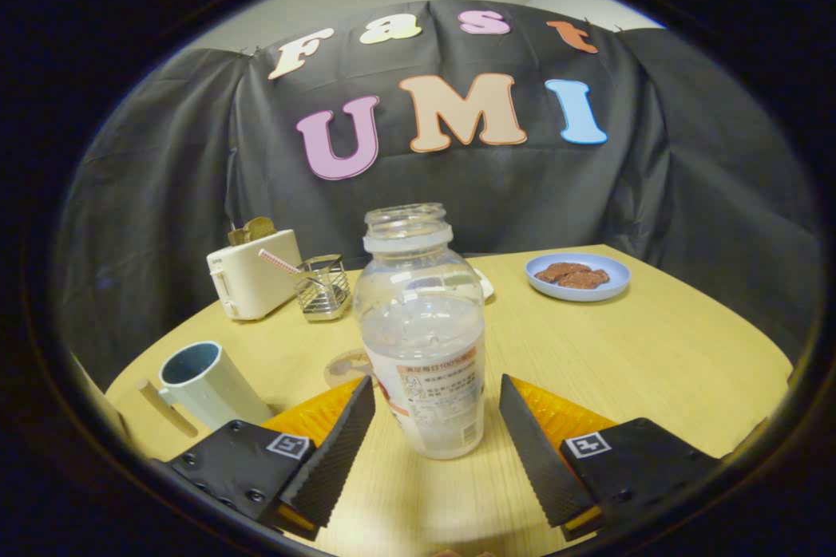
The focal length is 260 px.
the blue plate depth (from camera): 43.9 cm
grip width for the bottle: 5.4 cm
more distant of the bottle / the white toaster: the white toaster
